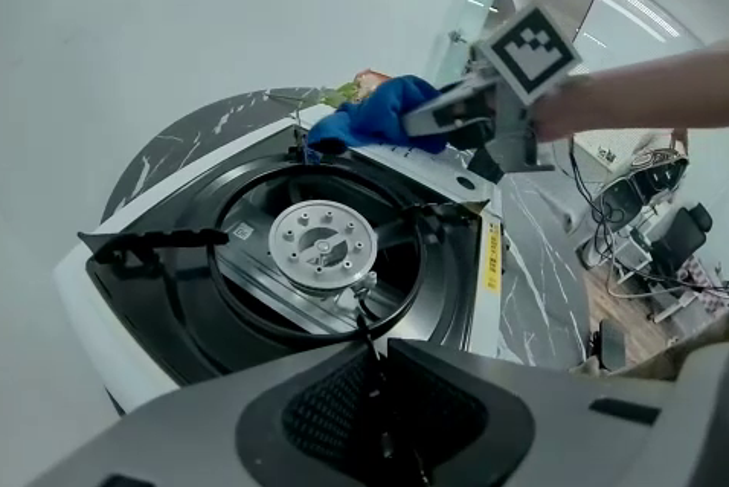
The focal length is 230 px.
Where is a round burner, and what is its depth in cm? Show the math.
Pixel: (321, 245)
Edges: (269, 247), (377, 247)
Size in the image = 377 - 269 = 108 px
Actual size ≈ 6.7 cm
Depth = focal length · actual size / size in the image = 230 · 6.7 / 108 = 14.3 cm
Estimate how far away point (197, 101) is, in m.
0.609
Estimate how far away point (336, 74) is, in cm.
106.3
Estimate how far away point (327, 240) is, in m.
0.142
